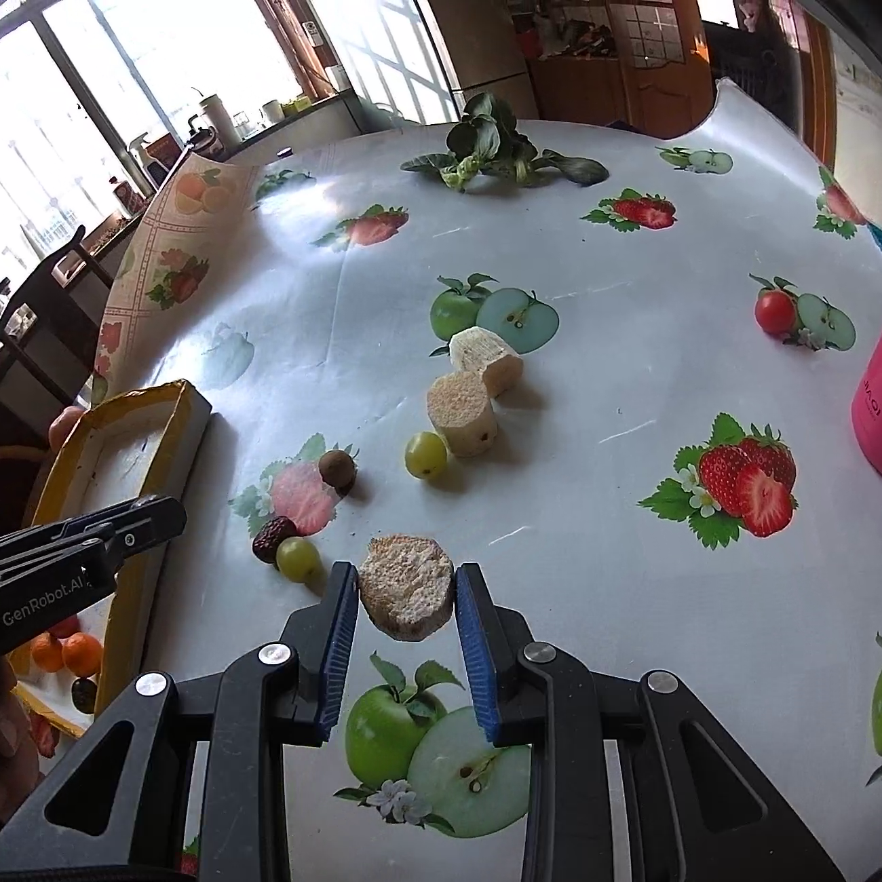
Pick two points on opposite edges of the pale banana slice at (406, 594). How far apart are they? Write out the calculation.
True size ≈ 3.3 cm
Edge pixels: (406, 534), (406, 641)
Size in pixels = 641 - 534 = 107 px
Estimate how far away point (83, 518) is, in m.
0.17
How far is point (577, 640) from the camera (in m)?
0.16
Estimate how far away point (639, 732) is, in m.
0.06
